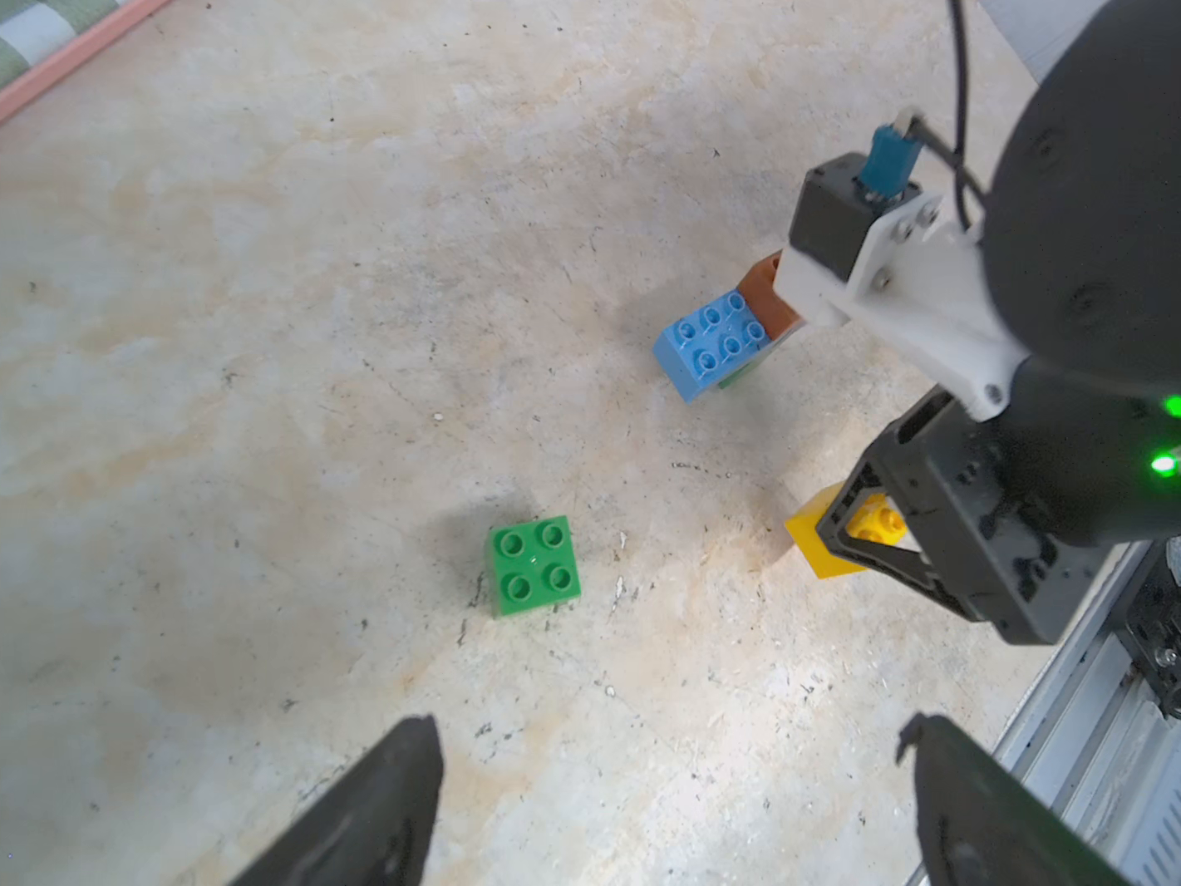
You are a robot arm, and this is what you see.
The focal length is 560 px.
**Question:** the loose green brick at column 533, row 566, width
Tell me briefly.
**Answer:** The loose green brick at column 533, row 566 is roughly 0.035 m across.

